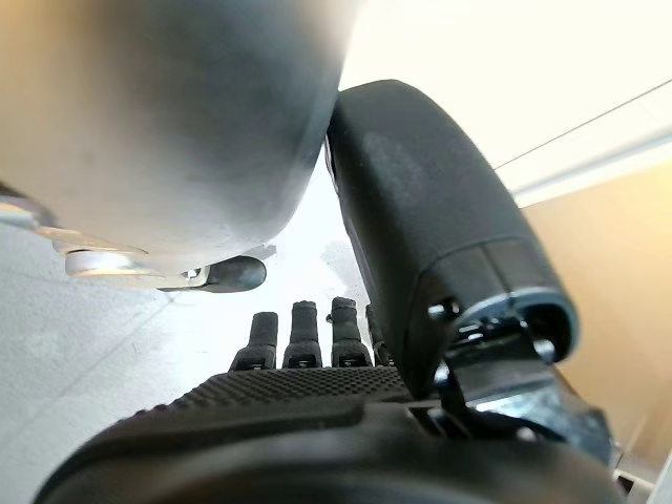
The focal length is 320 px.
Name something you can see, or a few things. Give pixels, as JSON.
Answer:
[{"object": "grey floor", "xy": [75, 369]}]

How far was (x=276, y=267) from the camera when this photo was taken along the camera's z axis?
0.692 m

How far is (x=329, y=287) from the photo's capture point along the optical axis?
732 millimetres

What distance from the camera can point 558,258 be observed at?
0.644 meters
